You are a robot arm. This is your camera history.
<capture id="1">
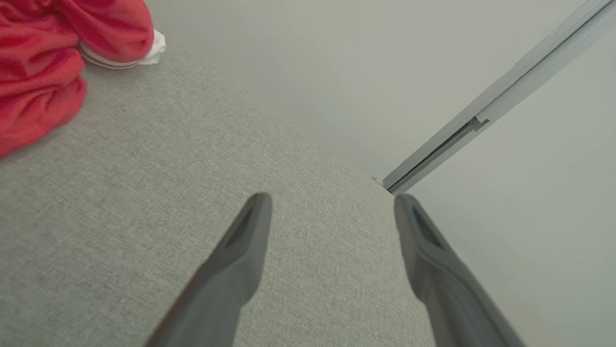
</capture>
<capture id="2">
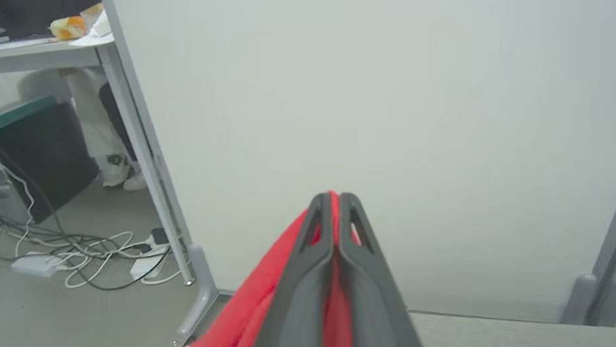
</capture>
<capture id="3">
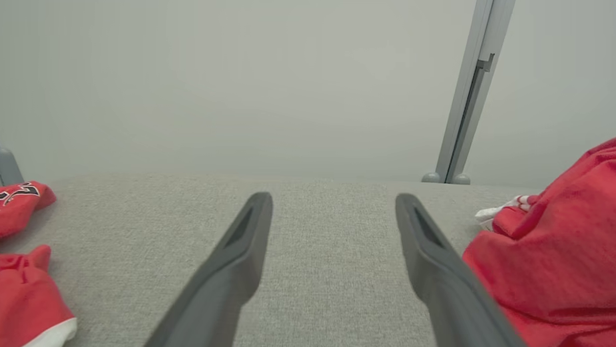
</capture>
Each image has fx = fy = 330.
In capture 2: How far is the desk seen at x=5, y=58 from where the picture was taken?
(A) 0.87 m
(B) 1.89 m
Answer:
A
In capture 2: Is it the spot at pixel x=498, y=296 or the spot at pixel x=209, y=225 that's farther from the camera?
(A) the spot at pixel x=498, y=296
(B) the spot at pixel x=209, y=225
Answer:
B
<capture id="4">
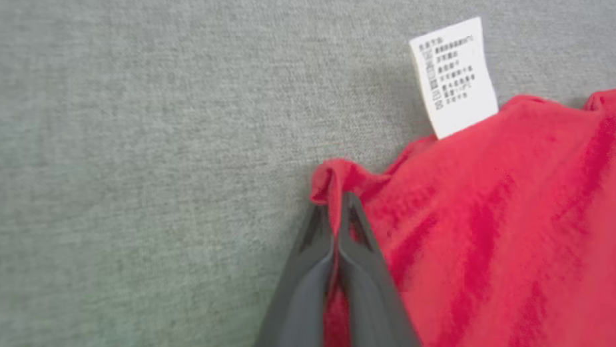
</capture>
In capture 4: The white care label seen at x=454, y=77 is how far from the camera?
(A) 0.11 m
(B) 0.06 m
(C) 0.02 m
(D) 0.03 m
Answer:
A
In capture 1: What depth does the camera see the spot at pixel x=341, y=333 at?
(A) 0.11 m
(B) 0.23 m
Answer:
B
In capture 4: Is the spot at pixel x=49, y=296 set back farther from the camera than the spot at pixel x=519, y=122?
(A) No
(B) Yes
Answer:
A
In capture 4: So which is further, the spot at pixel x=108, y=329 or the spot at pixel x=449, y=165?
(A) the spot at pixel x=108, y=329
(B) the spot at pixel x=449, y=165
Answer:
B
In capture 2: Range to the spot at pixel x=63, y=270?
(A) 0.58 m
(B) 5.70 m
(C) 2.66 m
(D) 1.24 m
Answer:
D
